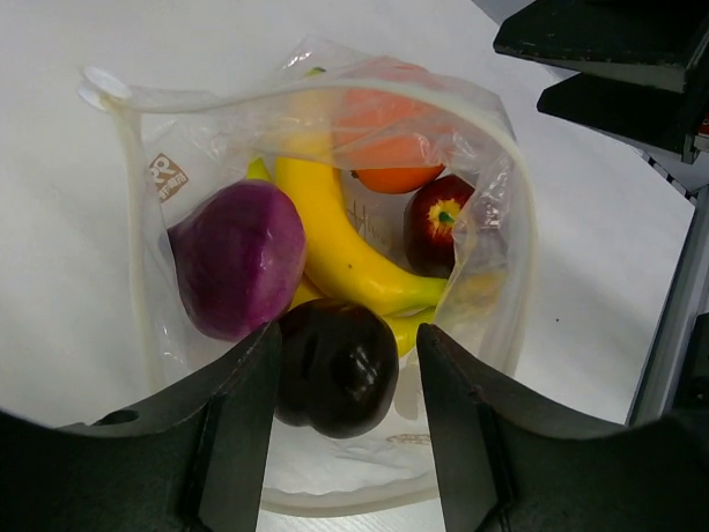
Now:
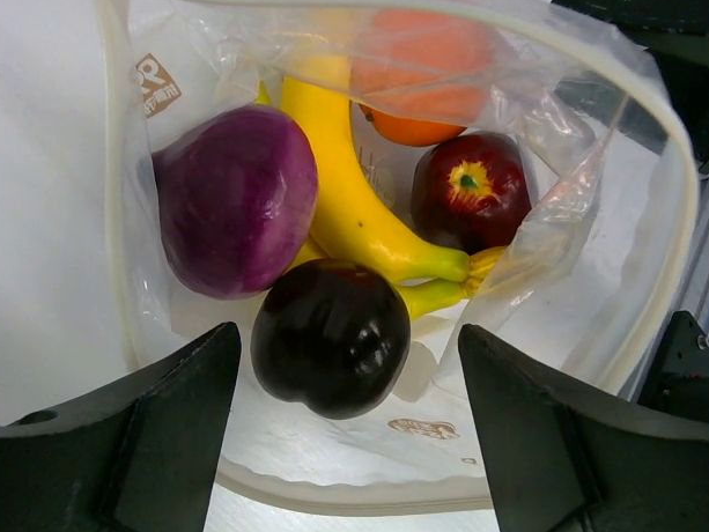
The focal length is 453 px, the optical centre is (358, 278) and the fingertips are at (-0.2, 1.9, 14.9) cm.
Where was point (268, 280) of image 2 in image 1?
[268, 321]
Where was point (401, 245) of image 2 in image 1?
[390, 280]
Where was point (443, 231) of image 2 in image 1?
[431, 264]
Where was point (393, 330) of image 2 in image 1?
[381, 354]
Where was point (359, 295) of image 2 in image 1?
[345, 326]
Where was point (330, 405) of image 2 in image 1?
[332, 425]
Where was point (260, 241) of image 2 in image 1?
[256, 288]
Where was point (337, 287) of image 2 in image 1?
[325, 321]
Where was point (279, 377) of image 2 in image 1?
[286, 405]
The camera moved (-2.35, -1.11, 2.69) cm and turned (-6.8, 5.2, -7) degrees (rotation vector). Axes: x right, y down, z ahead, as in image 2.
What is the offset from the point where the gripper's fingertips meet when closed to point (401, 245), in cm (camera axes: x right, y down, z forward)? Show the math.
In image 1: (390, 280)
Lens distortion: small
Without the rotation = (390, 280) rotated by (6.8, -5.2, 7) degrees = (352, 228)
Disparity in x = 352 - 401 = -49 px
Pixels from centre = 352 - 358 = -6 px
Depth = (focal length * move right - pixels from centre * move ahead) / disparity = (453 * (-2.35) - (-6) * 2.69) / (-49) = (-1064.55 - (-16.14)) / (-49) = -1048.41 / (-49) = 21.4 cm
Right of the camera = (x - centre x) * depth / focal length = (401 - 358) * 21.4 / 453 = 2.0 cm
Down from the camera = (y - centre y) * depth / focal length = (245 - 278) * 21.4 / 453 = -1.6 cm
Offset = (right, down, depth) - fingertips = (2.0, -1.6, 21.4) - (-0.2, 1.9, 14.9) = (2.2, -3.5, 6.5) cm
If I closed now, would that point be between the fingertips? no
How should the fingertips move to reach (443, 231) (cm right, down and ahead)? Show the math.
In image 1: (431, 264)
Lens distortion: small
Without the rotation = (431, 264) rotated by (6.8, -5.2, 7) degrees = (394, 217)
Disparity in x = 394 - 443 = -49 px
Pixels from centre = 394 - 358 = 36 px
Depth = (focal length * move right - pixels from centre * move ahead) / disparity = (453 * (-2.35) - 36 * 2.69) / (-49) = (-1064.55 - 96.84) / (-49) = -1161.39 / (-49) = 23.7 cm
Right of the camera = (x - centre x) * depth / focal length = (443 - 358) * 23.7 / 453 = 4.4 cm
Down from the camera = (y - centre y) * depth / focal length = (231 - 278) * 23.7 / 453 = -2.5 cm
Offset = (right, down, depth) - fingertips = (4.4, -2.5, 23.7) - (-0.2, 1.9, 14.9) = (4.6, -4.4, 8.8) cm
If I closed now, would that point be between the fingertips? no
